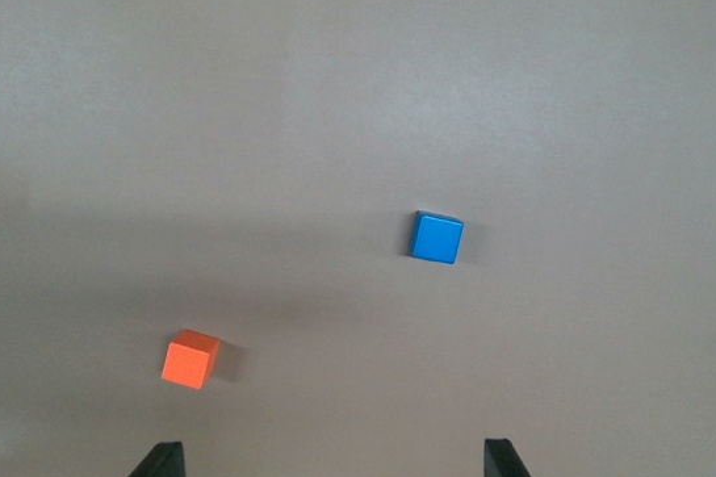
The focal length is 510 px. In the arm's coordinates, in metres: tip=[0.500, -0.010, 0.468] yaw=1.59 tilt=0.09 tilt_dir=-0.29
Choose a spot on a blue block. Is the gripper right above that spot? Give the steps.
Blue block: at (436, 238)
Spot straight below the gripper: (365, 236)
Offset right in the image ≈ 0.083 m
Offset up in the image ≈ 0.003 m
Image right, in the arm's axes = (cos(yaw), sin(yaw)) = (cos(1.59), sin(1.59)) = (-0.019, 1.000)
Image up, in the arm's axes = (-sin(yaw), cos(yaw)) = (-1.000, -0.019)
Move = offset right × image right + offset up × image up = 0.083 × (-0.019, 1.000) + 0.003 × (-1.000, -0.019) = (-0.005, 0.083) m
New position = tip + move = (0.500, -0.010) + (-0.005, 0.083) = (0.495, 0.073) m
Distance to move = √((-0.005)² + 0.083²) = 0.083 m
Lined up (within 0.02 m)? 0.083 ≥ 0.02, so no
